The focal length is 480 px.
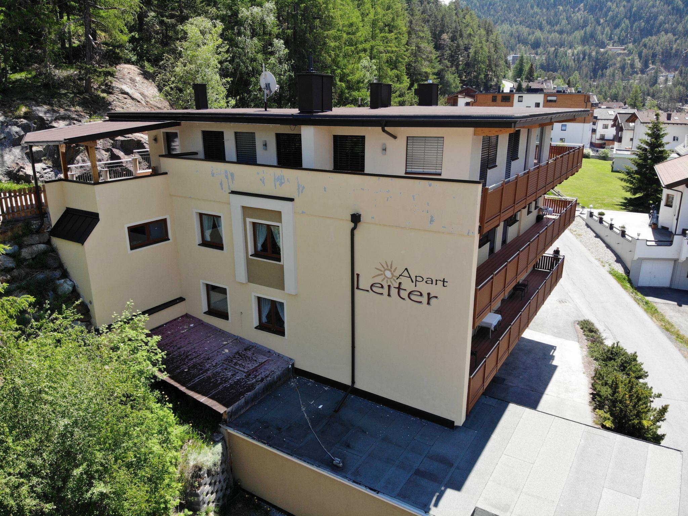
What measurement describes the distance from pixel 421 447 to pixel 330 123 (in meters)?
9.54

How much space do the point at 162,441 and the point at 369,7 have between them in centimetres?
6698

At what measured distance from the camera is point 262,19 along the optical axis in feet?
149

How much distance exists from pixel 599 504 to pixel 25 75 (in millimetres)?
36350

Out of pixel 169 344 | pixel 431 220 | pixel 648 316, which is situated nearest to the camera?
pixel 431 220

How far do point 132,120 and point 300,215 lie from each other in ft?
31.0

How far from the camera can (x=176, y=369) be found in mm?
15742

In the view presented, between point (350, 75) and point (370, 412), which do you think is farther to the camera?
point (350, 75)

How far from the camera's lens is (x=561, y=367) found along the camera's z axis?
1997cm

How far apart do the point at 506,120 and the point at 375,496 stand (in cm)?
961

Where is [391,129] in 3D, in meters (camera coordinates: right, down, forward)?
(1.44, -3.90, 14.50)

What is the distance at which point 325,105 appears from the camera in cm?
1695

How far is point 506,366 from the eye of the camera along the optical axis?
1975cm

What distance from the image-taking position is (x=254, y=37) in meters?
46.4

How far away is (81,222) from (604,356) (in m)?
21.2

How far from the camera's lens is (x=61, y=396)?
9.52 metres

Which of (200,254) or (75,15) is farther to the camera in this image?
(75,15)

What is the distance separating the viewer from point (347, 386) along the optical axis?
15305 millimetres

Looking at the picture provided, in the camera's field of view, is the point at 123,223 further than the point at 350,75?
No

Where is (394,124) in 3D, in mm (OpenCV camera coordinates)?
(1420, -3716, 13297)

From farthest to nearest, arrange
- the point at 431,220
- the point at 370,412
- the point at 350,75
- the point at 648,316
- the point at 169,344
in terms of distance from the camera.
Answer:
1. the point at 350,75
2. the point at 648,316
3. the point at 169,344
4. the point at 370,412
5. the point at 431,220

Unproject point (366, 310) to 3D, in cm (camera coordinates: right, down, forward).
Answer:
(66, 155, 1412)

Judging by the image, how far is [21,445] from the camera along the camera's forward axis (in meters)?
8.88
